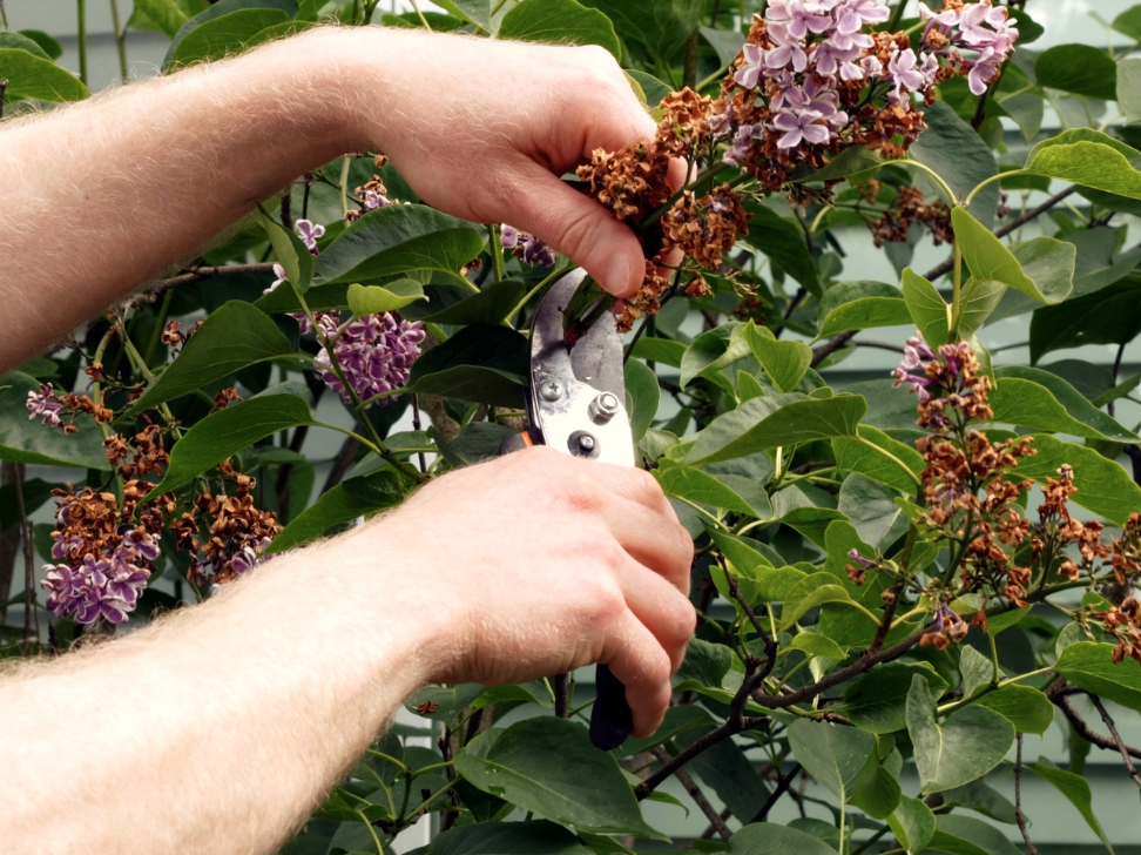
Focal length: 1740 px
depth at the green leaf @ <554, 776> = 70.4 cm.
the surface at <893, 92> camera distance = 60.3 cm.
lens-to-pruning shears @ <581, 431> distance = 69.9 cm.
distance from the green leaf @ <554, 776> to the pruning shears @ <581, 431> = 14.0 cm.
